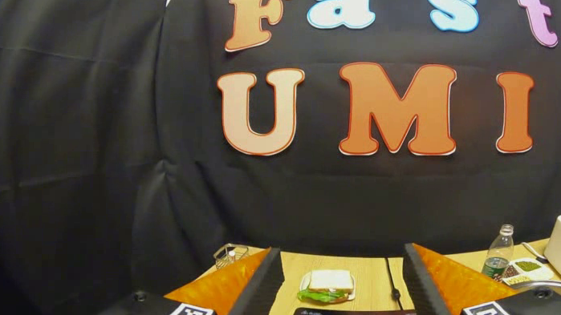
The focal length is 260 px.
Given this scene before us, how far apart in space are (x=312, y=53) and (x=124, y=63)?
68.2cm

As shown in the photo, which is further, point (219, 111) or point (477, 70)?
point (219, 111)

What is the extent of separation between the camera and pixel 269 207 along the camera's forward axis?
872mm

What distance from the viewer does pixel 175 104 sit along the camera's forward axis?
0.91 m

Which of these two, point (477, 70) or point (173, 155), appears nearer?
point (477, 70)

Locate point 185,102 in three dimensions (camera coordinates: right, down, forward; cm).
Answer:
(-37.4, -22.8, 92.5)

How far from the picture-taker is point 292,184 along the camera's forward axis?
2.720 feet

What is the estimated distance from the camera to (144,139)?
84.4 cm

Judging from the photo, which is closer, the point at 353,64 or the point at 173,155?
the point at 353,64

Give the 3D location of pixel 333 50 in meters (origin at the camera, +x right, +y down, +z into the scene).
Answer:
(0.152, -0.375, 0.712)

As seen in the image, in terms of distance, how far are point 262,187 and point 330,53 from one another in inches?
21.24

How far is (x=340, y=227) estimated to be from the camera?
791 mm

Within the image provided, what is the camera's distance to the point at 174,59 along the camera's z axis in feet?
2.93

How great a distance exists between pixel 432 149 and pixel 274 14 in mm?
735

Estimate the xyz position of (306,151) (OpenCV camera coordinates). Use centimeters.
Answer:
(7.9, -2.2, 79.1)

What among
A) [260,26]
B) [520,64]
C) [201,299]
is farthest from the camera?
[260,26]

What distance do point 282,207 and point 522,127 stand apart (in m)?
0.84

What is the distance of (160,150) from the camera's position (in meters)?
0.92

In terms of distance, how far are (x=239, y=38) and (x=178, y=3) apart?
0.43m

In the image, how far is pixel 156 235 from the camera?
825 mm

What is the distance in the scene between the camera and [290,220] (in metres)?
0.85

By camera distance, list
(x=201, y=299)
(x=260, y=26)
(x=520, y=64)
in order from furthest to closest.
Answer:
(x=260, y=26) > (x=520, y=64) > (x=201, y=299)

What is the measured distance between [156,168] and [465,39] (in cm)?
116.6
